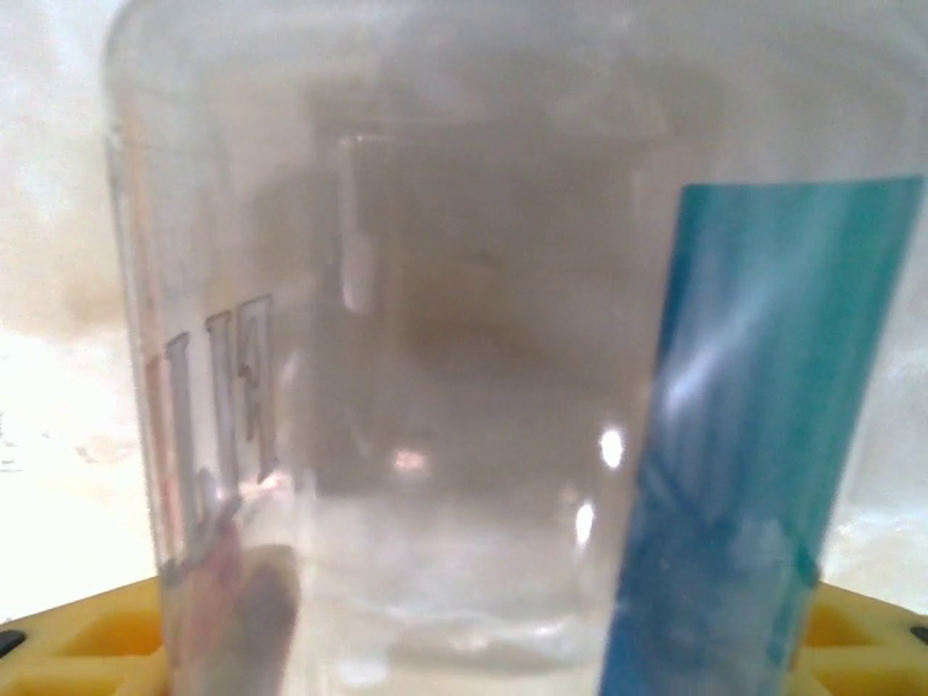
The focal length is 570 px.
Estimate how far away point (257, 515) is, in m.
0.110
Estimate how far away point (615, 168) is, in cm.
8.8
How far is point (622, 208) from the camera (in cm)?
9.0
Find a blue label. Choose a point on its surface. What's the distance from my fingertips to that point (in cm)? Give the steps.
Where the fingertips would meet: at (468, 569), depth ≈ 9.3 cm
Blue label: at (754, 435), depth ≈ 10.6 cm
Forward = object depth − fingertip depth = 10.6 − 9.3 = 1.3 cm
Right of the fingertips ≈ 5.3 cm
Down from the fingertips ≈ -2.0 cm
Total distance = √(forward² + right² + down²) = √(1.3² + 5.3² + (-2.0)²) = 5.8 cm
